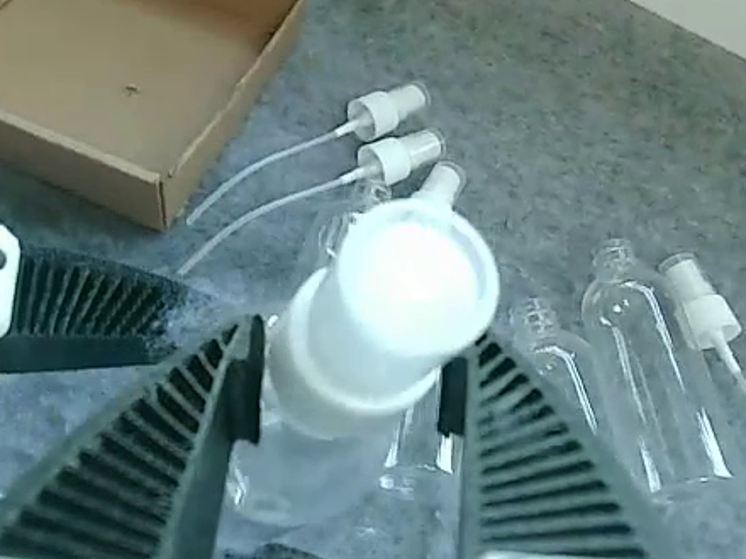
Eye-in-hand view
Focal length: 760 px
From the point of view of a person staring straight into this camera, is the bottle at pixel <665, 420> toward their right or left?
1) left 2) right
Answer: 1) left
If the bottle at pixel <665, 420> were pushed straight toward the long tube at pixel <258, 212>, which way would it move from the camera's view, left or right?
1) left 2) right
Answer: 1) left
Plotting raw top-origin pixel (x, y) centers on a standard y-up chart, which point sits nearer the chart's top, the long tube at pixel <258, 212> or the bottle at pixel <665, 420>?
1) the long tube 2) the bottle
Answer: 2) the bottle
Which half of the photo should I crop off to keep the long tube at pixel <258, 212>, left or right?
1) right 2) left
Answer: 1) right
